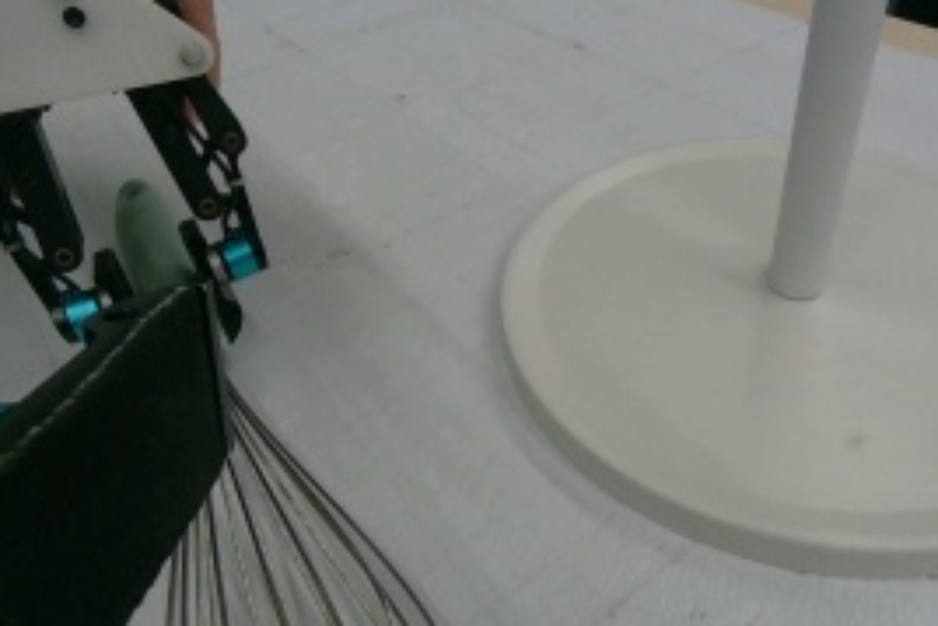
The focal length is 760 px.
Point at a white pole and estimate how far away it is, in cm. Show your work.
Pixel: (845, 33)
Edges: (805, 68), (867, 81)
Size in the image = sqrt((867 - 805)**2 + (81 - 68)**2) = 63 px
Physical size ~ 1.7 cm
Distance from the camera = focal length * physical size / size in the image = 760 * 1.7 / 63 = 20.5 cm
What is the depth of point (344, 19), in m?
0.54
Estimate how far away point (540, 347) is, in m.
0.25
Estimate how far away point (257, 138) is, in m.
0.41
